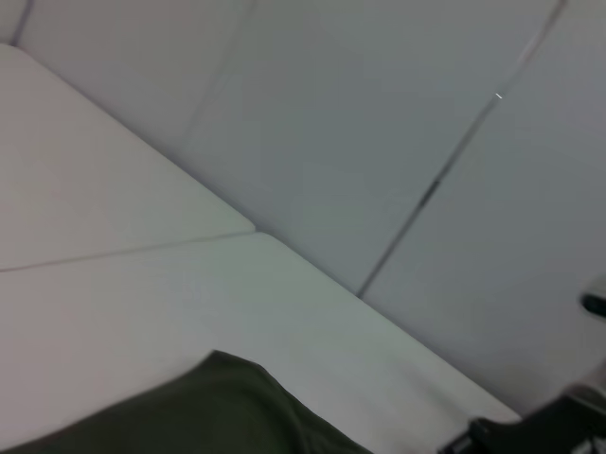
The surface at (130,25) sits 94.5 cm from the camera.
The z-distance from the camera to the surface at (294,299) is 70.3 cm.
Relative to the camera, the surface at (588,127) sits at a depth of 70.2 cm.
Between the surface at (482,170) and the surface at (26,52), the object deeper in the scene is the surface at (26,52).
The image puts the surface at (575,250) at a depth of 72.3 cm.
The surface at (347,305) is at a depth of 77.7 cm.
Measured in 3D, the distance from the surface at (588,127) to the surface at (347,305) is 37.1 cm.
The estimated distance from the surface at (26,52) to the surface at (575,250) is 94.4 cm.
